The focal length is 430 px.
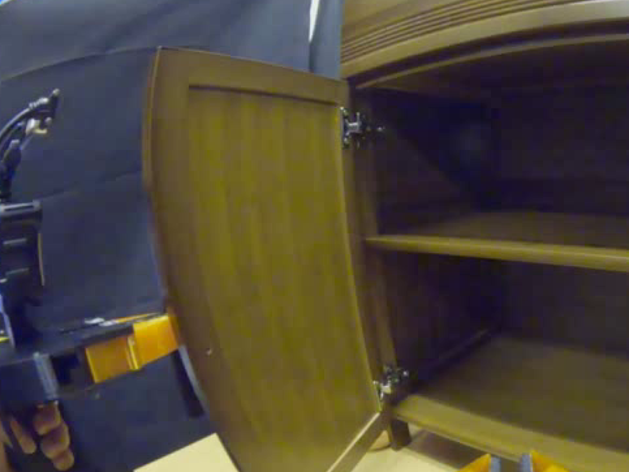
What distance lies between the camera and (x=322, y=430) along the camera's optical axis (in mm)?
397

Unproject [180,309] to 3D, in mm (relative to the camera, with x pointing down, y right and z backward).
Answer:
(54, -102, -293)

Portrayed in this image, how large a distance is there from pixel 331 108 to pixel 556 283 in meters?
0.45

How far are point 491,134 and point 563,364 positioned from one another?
1.357ft

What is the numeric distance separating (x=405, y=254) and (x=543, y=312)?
0.28 meters

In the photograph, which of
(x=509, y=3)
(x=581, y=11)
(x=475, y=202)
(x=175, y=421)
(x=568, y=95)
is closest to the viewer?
(x=581, y=11)

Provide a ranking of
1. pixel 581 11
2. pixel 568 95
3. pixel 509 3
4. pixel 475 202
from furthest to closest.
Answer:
pixel 475 202 > pixel 568 95 > pixel 509 3 > pixel 581 11

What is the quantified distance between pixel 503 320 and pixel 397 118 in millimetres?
434

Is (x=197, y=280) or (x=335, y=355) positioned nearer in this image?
(x=197, y=280)

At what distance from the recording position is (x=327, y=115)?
1.377 feet

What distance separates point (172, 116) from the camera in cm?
29.5

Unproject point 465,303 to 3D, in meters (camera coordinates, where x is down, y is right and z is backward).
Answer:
(0.117, 0.230, -0.599)

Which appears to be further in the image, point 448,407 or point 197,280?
point 448,407

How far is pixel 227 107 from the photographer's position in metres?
0.33

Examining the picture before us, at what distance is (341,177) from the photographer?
437mm

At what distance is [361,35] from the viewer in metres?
0.42

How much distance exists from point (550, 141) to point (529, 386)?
39.5 centimetres

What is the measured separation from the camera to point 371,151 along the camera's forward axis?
0.46 metres

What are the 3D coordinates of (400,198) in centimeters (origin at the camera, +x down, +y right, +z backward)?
(-5.0, 10.1, -49.3)

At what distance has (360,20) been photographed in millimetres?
424

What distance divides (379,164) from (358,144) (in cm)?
4.2

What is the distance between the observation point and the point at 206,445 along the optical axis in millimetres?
644

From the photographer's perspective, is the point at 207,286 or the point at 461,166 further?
the point at 461,166
